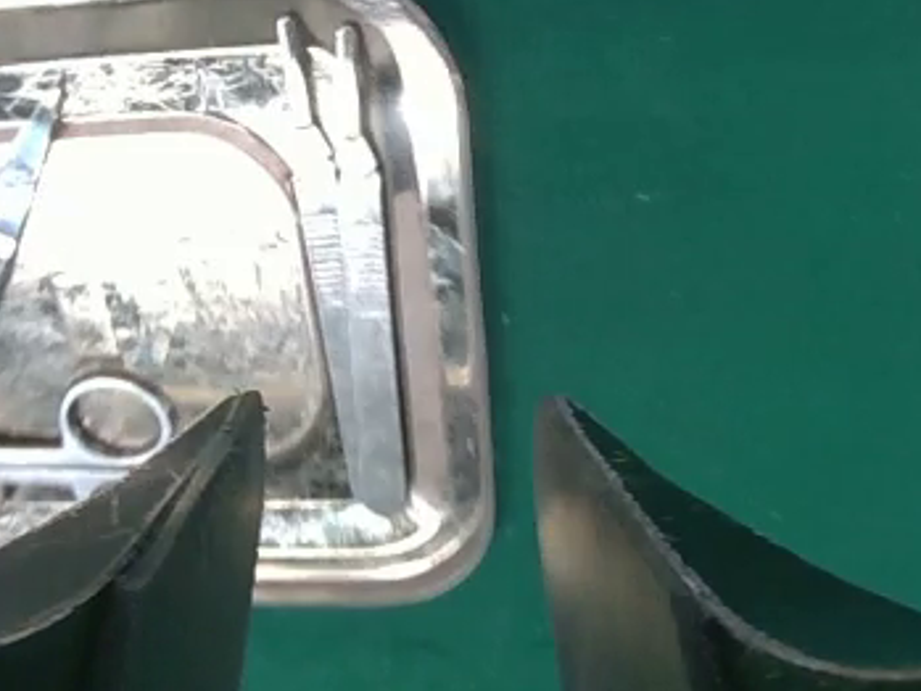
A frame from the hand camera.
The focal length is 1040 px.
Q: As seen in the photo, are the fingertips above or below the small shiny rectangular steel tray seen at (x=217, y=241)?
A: Below
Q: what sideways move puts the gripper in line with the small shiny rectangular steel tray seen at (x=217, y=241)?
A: Left by 41 millimetres
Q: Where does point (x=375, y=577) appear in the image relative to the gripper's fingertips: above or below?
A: Below
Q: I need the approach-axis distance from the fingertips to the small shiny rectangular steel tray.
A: 75 millimetres
